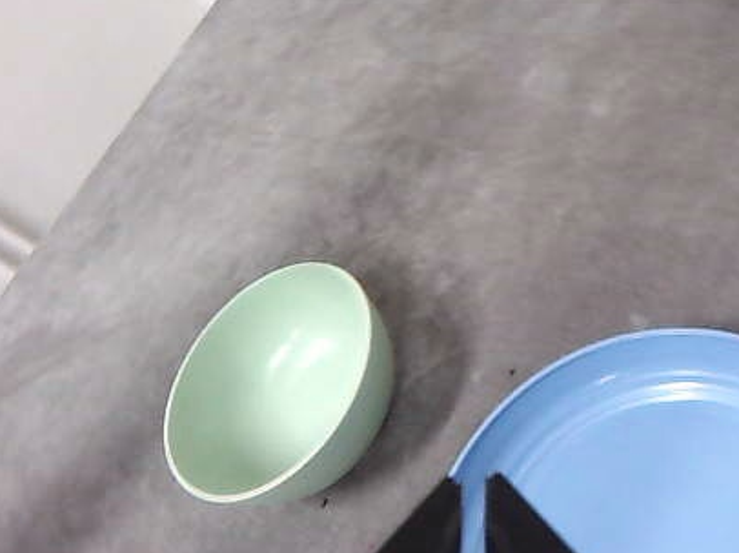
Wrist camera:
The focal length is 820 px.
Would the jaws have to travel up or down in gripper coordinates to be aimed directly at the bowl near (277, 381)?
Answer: down
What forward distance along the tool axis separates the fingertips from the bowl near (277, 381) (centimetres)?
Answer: 33.4 centimetres
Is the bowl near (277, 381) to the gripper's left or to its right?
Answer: left
